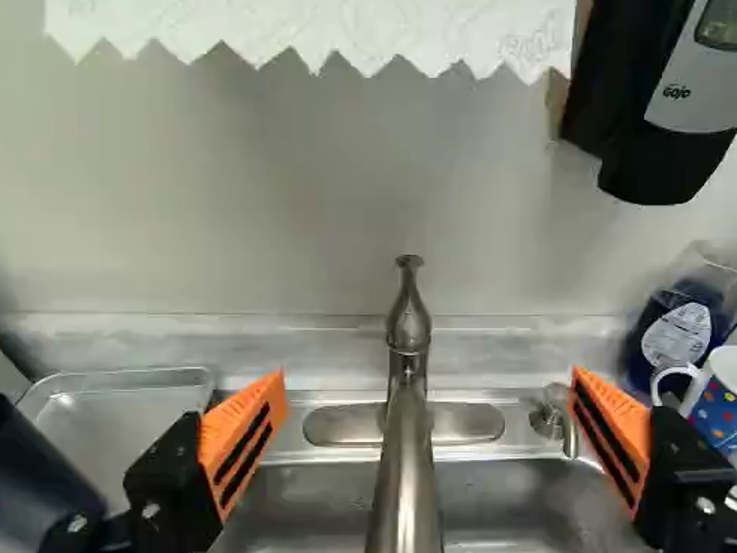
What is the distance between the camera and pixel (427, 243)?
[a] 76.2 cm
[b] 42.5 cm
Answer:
b
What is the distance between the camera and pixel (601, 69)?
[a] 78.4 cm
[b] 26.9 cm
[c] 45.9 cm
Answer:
b
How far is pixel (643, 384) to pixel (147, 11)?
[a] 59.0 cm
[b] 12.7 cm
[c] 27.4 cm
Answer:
a
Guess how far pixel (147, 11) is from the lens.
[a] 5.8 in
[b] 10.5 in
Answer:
a
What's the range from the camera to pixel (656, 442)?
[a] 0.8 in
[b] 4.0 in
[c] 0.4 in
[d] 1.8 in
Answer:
b
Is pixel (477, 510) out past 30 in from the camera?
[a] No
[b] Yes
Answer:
a
